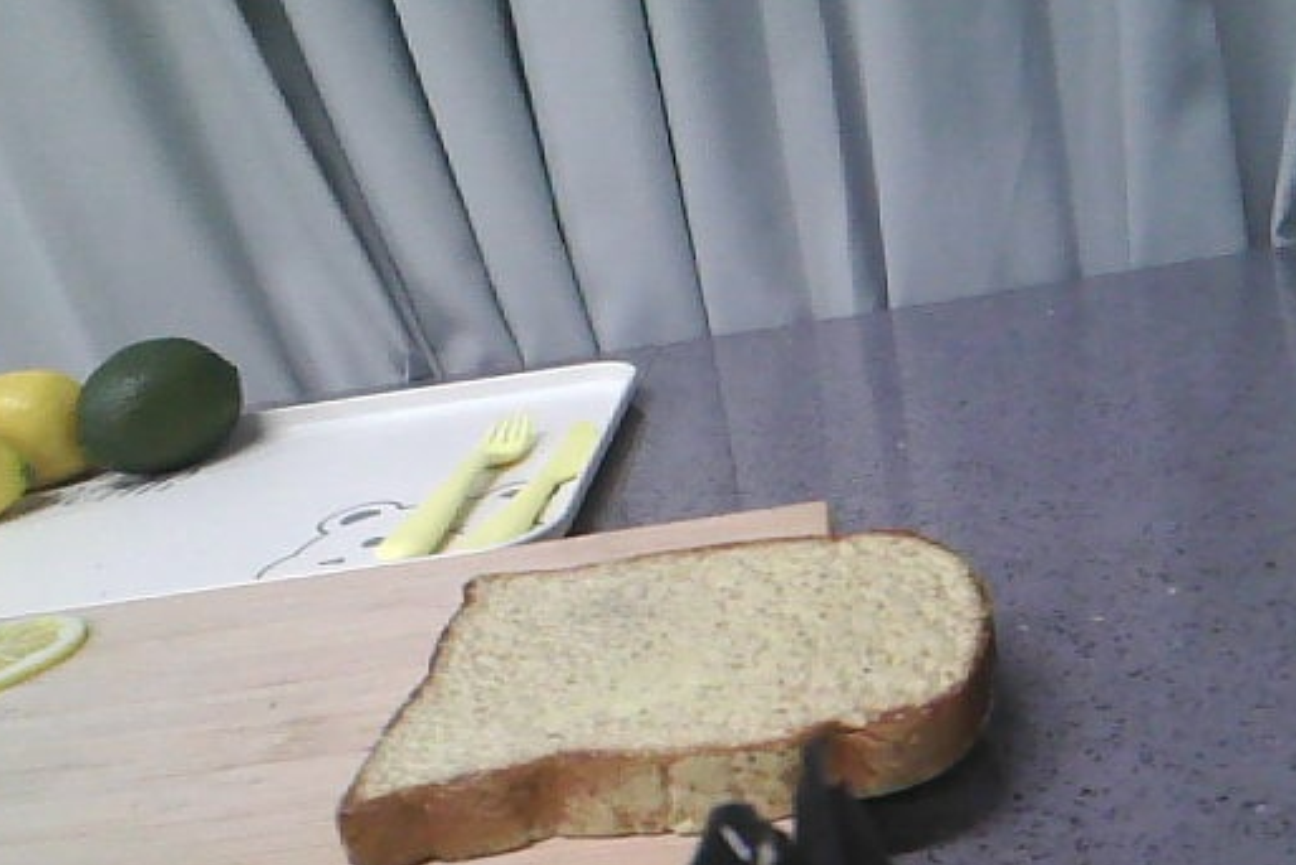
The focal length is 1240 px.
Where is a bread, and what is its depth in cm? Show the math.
Pixel: (697, 667)
Endpoints: (384, 732), (993, 647)
Apparent size = sqrt((993 - 384)**2 + (732 - 647)**2) = 615 px
Real size ~ 14.0 cm
Depth = focal length * real size / apparent size = 1240 * 14.0 / 615 = 28.2 cm
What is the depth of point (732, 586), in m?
0.33
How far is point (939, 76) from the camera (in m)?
0.69
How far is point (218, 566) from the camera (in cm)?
50.9
